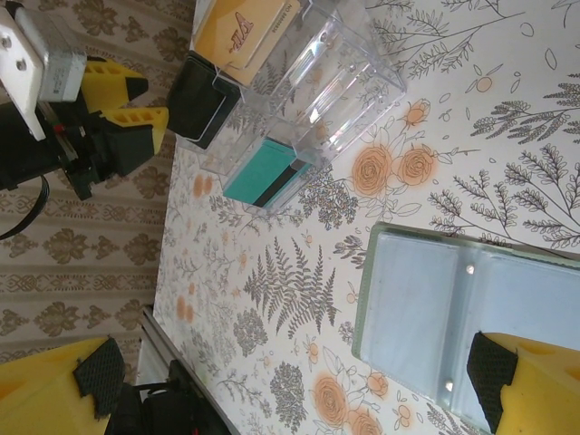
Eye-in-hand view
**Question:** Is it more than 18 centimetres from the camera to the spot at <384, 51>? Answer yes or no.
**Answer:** Yes.

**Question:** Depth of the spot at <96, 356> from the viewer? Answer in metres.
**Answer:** Approximately 0.082 metres.

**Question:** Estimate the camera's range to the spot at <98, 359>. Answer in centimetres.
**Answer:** Approximately 8.3 centimetres.

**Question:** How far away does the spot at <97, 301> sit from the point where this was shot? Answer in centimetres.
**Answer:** Approximately 70.1 centimetres.

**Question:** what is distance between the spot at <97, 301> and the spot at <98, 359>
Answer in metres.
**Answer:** Approximately 0.721 metres.

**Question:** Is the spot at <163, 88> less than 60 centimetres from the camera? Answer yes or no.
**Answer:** No.

